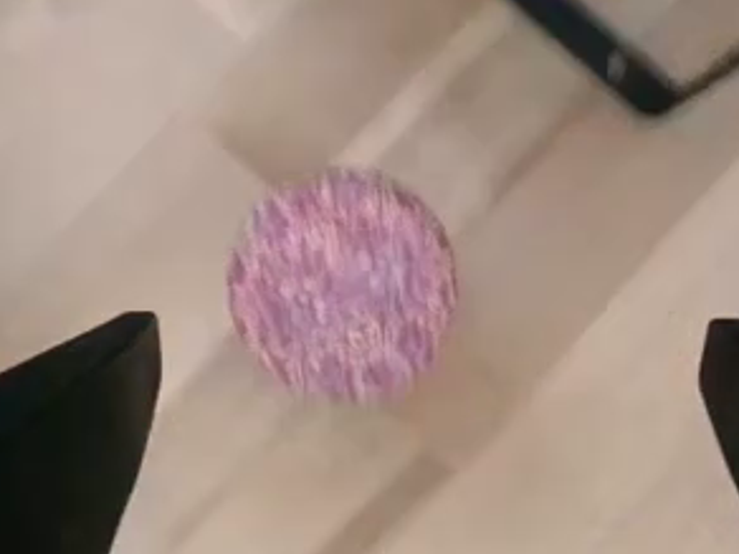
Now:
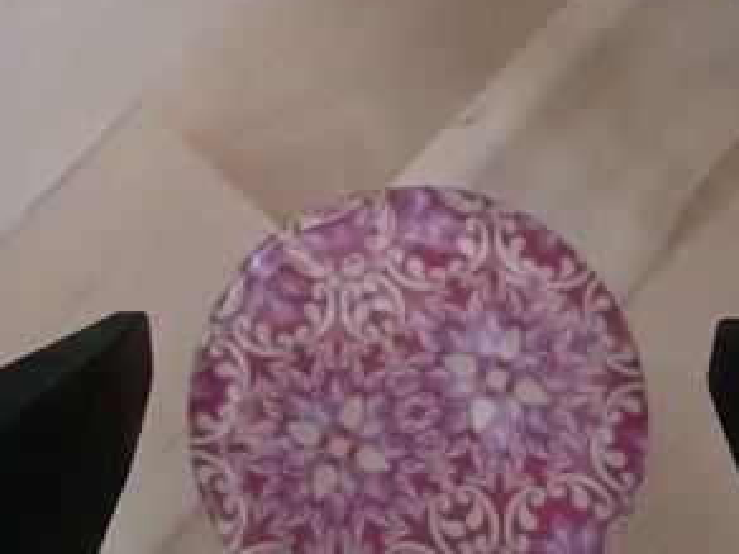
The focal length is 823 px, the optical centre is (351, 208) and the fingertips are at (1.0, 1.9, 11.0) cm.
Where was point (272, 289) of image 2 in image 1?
[266, 231]
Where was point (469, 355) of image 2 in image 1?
[371, 271]
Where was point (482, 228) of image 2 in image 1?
[377, 199]
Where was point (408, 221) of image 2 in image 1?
[338, 194]
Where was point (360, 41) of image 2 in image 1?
[319, 69]
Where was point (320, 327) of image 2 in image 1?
[294, 255]
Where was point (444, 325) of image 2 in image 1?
[359, 255]
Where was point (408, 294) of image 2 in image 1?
[340, 237]
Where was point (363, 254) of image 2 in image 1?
[317, 212]
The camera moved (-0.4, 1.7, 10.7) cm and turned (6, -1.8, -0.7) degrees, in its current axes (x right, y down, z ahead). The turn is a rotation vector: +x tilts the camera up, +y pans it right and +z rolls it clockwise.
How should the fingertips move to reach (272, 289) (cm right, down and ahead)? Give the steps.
In image 1: (266, 231)
Lens distortion: small, but there's too little parallax to triangulate reliably
Depth by eye ≈ 11.2 cm
Right of the camera = (x - centre x) * depth / focal length = (272 - 351) * 11.2 / 823 = -1.1 cm
Down from the camera = (y - centre y) * depth / focal length = (289 - 208) * 11.2 / 823 = 1.1 cm
Offset = (right, down, depth) - fingertips = (-1.1, 1.1, 11.2) - (1.0, 1.9, 11.0) = (-2.1, -0.8, 0.2) cm
If I closed now, would that point be between the fingertips? maybe
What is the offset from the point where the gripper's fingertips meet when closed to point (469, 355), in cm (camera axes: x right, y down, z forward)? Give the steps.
In image 1: (371, 271)
Lens distortion: small
Corrected for the turn = (371, 271) rotated by (-6, 1.8, 0.7) degrees = (396, 359)
Parallax in x = 396 - 469 = -73 px
Pixels from centre = 396 - 351 = 45 px
Depth = (focal length * move right - pixels from centre * move ahead) / parallax = (823 * (-0.4) - 45 * 10.7) / (-73) = (-329.2 - 481.5) / (-73) = -810.7 / (-73) = 11.1 cm
Right of the camera = (x - centre x) * depth / focal length = (469 - 351) * 11.1 / 823 = 1.6 cm
Down from the camera = (y - centre y) * depth / focal length = (355 - 208) * 11.1 / 823 = 2.0 cm
Offset = (right, down, depth) - fingertips = (1.6, 2.0, 11.1) - (1.0, 1.9, 11.0) = (0.6, 0.1, 0.1) cm
If I closed now, would that point be between the fingertips? yes
